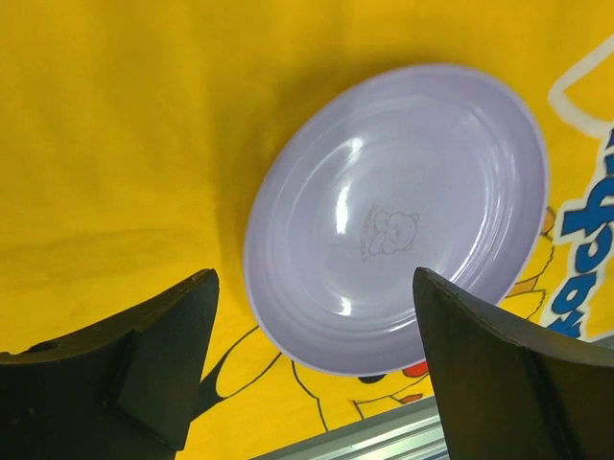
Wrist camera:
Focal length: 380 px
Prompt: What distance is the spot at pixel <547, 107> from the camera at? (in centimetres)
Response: I'd estimate 24.1 centimetres.

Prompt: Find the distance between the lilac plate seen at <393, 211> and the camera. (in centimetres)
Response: 23.5 centimetres.

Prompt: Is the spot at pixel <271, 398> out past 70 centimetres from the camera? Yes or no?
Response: No.

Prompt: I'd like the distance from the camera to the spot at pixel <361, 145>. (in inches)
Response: 8.1 inches or so.

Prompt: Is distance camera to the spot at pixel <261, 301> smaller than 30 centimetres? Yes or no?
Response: Yes.

